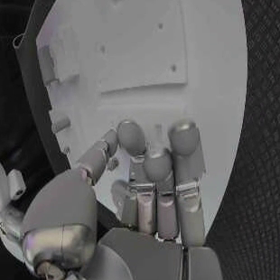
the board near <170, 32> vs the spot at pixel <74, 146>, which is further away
the spot at pixel <74, 146>
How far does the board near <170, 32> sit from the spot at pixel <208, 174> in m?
roughly 0.108 m
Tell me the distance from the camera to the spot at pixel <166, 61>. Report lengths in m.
roughly 0.096 m
